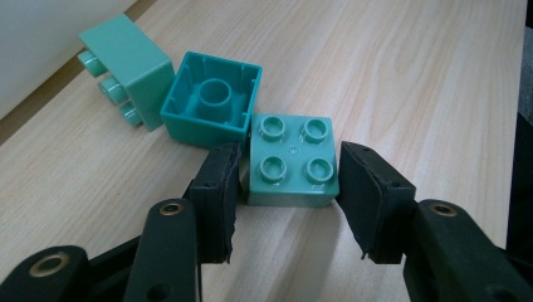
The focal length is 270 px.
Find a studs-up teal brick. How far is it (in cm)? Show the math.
Location: (292, 161)
Endpoints: (250, 159), (336, 161)
Size in the image = sqrt((336 - 250)**2 + (161 - 159)**2) = 86 px
Physical size ~ 3.0 cm
Depth = focal length * physical size / size in the image = 270 * 3.0 / 86 = 9.4 cm
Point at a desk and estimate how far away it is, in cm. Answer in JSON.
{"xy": [409, 76], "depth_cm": 14.8}
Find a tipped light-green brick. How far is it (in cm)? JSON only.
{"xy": [125, 62], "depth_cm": 9.5}
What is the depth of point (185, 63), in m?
0.100
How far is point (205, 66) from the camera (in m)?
0.103
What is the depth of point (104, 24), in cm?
10.1
